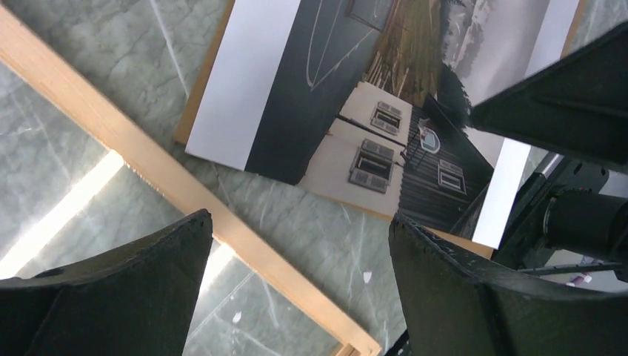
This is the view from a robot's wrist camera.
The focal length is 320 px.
Lateral offset direction of the wooden strip @ [27, 55] relative to the TCP: left or right? Left
How far must the jaws travel forward to reach the level of the wooden strip @ [27, 55]? Write numbers in words. Five centimetres
